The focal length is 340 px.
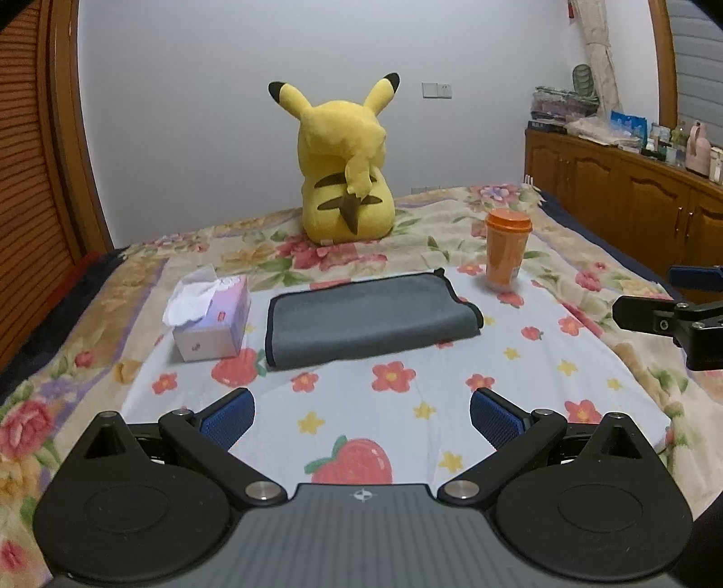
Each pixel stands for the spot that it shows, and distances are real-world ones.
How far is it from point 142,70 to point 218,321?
171.3 cm

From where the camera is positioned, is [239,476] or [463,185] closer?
[239,476]

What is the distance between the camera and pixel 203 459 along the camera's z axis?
68mm

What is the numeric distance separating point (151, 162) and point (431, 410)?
1.833m

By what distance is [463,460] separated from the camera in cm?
29.6

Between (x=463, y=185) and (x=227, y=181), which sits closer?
(x=227, y=181)

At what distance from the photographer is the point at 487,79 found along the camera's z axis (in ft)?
4.800

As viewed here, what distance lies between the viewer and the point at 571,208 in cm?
147.3

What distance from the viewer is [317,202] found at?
0.761 m

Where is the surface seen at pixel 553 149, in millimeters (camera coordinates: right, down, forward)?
(1028, -894, 1470)

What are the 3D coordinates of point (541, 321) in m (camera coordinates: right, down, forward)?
(0.274, 0.012, 0.476)

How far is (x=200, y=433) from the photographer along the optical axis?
8.0cm

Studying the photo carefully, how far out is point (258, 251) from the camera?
2.713ft

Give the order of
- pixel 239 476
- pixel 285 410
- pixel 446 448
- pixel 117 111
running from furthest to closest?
pixel 117 111
pixel 285 410
pixel 446 448
pixel 239 476

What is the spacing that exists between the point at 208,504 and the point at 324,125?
29.44 inches

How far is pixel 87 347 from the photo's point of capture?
461 millimetres

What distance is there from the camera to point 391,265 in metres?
0.698

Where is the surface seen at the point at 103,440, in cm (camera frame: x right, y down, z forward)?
(-7.7, 3.7, 7.1)

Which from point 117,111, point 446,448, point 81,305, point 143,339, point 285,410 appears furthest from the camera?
point 117,111

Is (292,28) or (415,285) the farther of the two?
(292,28)

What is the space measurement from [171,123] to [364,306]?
5.235 ft

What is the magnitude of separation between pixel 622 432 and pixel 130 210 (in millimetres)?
2089

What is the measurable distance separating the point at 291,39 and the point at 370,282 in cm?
148.6
